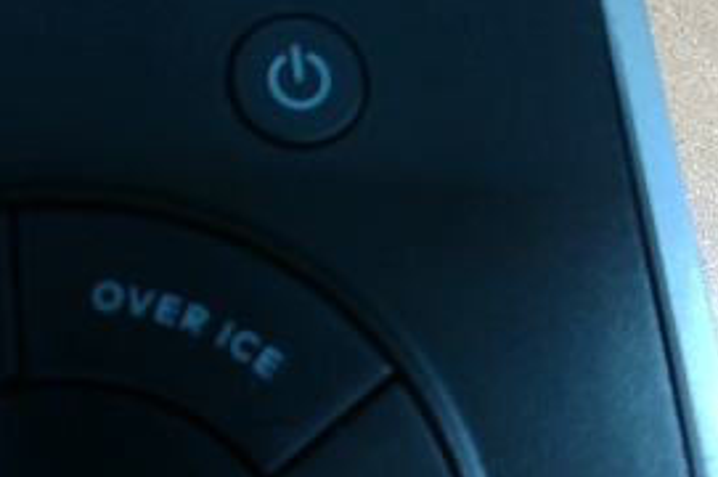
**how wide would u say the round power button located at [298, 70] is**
0.012 m

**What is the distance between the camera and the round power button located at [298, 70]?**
0.071 m

